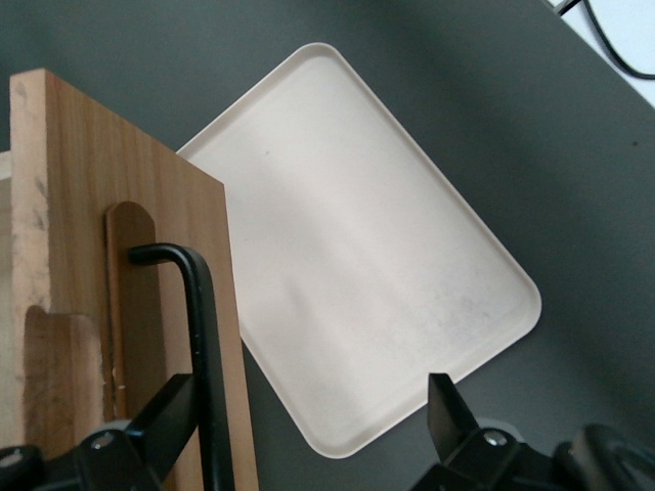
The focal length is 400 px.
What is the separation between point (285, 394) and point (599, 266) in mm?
331

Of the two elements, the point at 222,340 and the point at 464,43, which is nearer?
the point at 222,340

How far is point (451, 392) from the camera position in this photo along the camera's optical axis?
0.403ft

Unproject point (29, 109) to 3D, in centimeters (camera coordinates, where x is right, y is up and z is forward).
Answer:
(-11.0, 4.9, 14.2)

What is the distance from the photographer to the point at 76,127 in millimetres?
154

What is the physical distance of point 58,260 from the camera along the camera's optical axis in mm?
133

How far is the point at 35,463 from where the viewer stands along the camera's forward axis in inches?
3.65

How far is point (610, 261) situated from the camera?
1.183ft

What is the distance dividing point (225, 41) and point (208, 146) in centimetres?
13.1

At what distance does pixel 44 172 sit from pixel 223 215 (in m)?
0.134

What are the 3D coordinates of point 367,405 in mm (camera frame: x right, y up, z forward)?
(36, -160, 394)

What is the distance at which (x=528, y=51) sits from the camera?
39.5 cm

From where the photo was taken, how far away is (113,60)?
508mm

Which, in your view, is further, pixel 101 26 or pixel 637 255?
pixel 101 26

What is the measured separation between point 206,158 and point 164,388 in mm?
381

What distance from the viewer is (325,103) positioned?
1.438ft

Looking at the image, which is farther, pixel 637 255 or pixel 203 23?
pixel 203 23

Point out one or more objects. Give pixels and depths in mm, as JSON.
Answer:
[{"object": "handle bar", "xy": [201, 338], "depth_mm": 145}]
